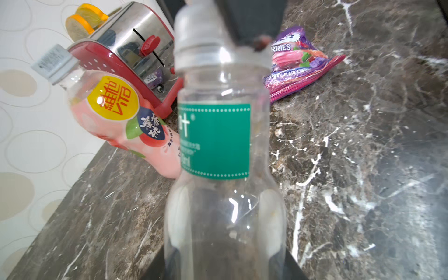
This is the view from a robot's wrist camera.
The green label near (x=216, y=138) has a width of 2.8 centimetres.
As the crow flies, the yellow-red label near (x=116, y=116) to the green label near (x=216, y=138) is 15.1 centimetres.
In this image, the depth of the green label near (x=216, y=138) is roughly 5.7 centimetres.
The photo places the yellow-red label near (x=116, y=116) at a depth of 16.2 centimetres.
